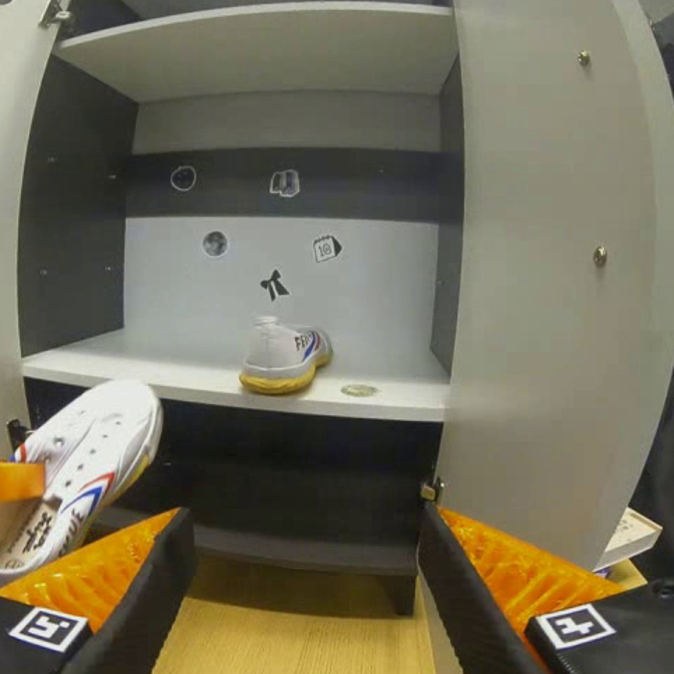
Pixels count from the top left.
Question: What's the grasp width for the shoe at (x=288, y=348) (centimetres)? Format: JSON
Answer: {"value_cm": 6.6}

